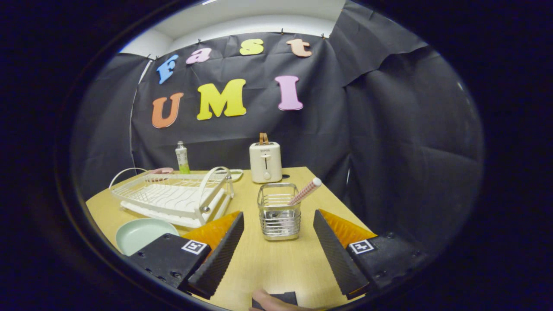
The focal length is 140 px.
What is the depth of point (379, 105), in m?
0.524
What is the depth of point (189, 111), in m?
0.777
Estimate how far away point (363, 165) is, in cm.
73.7
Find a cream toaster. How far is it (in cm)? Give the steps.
Pixel: (265, 164)
Edge pixels: (249, 159), (280, 156)
Size in pixels = √((280 − 249)² + (159 − 156)²) = 31 px
Real size ≈ 11.9 cm
Depth = focal length × real size ÷ size in pixels = 140 × 11.9 ÷ 31 = 53.7 cm
